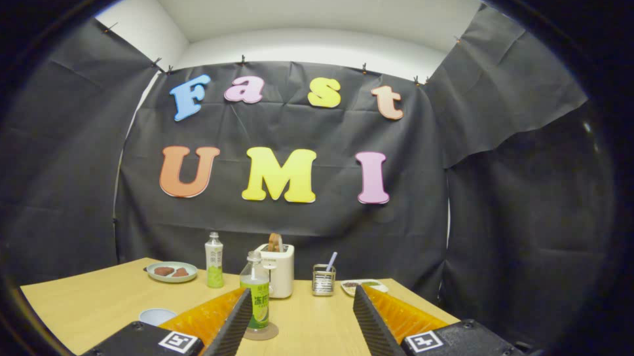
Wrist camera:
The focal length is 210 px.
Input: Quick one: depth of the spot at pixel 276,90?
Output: Around 41.2 inches.
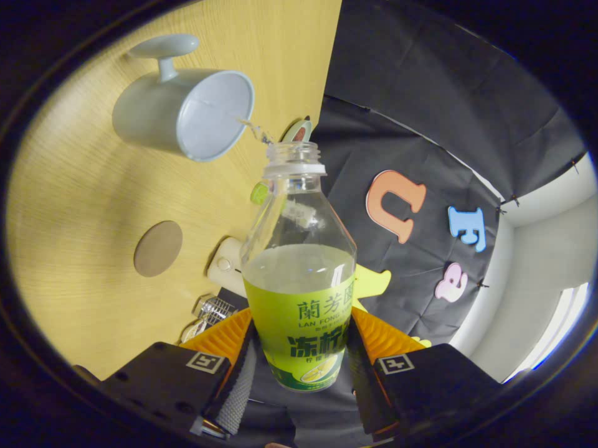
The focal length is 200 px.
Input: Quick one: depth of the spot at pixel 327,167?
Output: Around 30.3 inches.
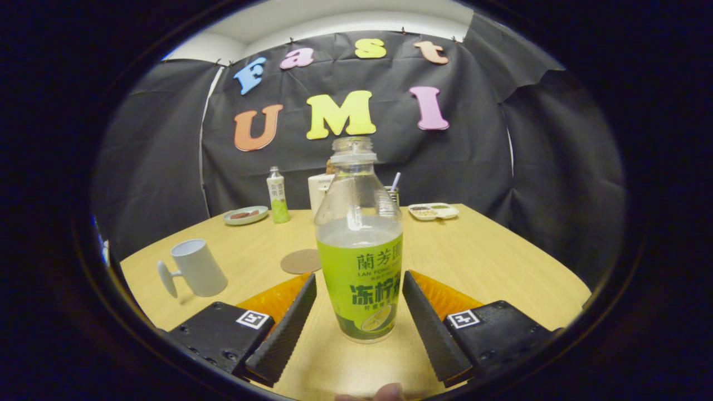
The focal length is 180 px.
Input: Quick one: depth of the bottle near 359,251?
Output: Around 4.2 inches.
